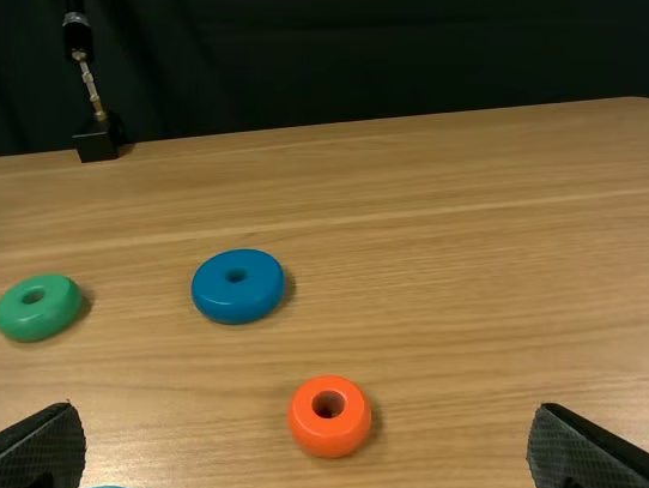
Prompt: What depth would a depth sensor at the camera report for the surface at (x=287, y=417)? (in meters)
Response: 0.256

Prompt: Can you tell if the surface at (x=626, y=118) is closer to the camera than the surface at (x=622, y=294)? Return a boolean.
Response: false

Prompt: depth from camera for the surface at (x=266, y=139)
(in meters)
Response: 0.581

Prompt: For my depth test, please say which of the surface at (x=52, y=380) and the surface at (x=224, y=43) is the farther object.
Response: surface at (x=224, y=43)

Prompt: Does the surface at (x=237, y=184) lie beyond 0.2 m of the camera? Return a boolean.
Response: true

Prompt: Give the 3D distance separating the surface at (x=52, y=380) and the surface at (x=266, y=139). (in meters)
Response: 0.381

Prompt: Quick check: how far is the surface at (x=224, y=43) from the surface at (x=287, y=417)? (in meters)
Response: 0.548

Prompt: How far is it from the surface at (x=622, y=294) over to the surface at (x=626, y=118)? (in meters)
Response: 0.342

